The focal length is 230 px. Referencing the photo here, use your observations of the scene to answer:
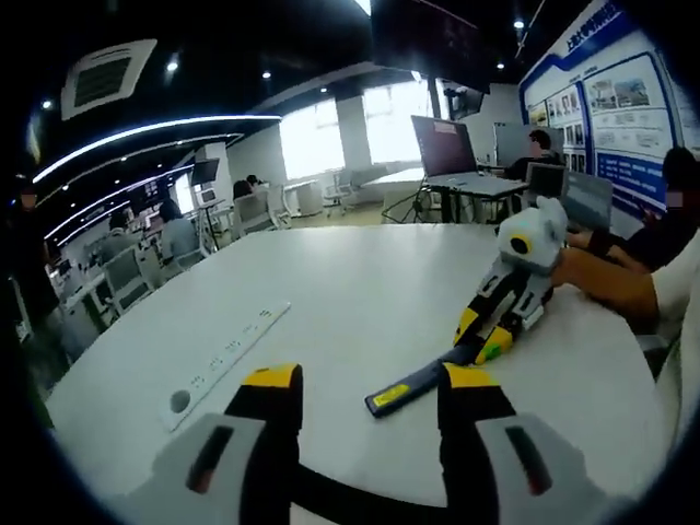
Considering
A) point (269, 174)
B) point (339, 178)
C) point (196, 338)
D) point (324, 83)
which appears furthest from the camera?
point (269, 174)

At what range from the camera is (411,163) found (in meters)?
4.118

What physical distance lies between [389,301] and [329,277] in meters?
0.154

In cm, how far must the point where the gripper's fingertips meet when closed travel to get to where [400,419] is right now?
11.0

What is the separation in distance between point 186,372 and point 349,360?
0.255 meters

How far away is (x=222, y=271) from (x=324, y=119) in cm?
486.5

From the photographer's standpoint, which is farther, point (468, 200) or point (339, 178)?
point (339, 178)

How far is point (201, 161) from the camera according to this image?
7.442ft

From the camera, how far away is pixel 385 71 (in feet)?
10.168

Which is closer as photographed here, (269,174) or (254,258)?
(254,258)

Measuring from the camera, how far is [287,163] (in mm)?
4872

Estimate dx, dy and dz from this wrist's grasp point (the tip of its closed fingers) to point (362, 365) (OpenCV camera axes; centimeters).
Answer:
(-0.1, 6.3, 12.1)

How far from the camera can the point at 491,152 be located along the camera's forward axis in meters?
3.396

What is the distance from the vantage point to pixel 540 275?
0.210m

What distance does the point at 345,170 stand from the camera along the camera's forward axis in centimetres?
452.3

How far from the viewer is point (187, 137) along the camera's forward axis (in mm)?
3343

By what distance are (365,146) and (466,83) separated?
4021mm

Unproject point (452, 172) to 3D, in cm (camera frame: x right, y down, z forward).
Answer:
(31.1, -33.8, 74.1)

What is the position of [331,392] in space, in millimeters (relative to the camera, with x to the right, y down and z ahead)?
(-36, 133, 216)

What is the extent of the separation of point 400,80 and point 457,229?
4468mm

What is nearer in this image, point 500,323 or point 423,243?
point 500,323

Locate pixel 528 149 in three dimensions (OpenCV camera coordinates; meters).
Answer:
(1.831, -1.312, 1.857)

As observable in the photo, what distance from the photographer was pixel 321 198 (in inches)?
175.10

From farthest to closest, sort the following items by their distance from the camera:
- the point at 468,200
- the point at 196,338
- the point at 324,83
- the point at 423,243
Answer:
1. the point at 324,83
2. the point at 468,200
3. the point at 423,243
4. the point at 196,338

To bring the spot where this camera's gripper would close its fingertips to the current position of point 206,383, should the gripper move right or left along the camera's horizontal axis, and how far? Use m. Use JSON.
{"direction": "left", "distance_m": 0.212}

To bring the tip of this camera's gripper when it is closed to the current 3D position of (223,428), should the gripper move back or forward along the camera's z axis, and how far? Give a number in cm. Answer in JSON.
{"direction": "back", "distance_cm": 7.6}

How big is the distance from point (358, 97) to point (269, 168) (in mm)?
2704
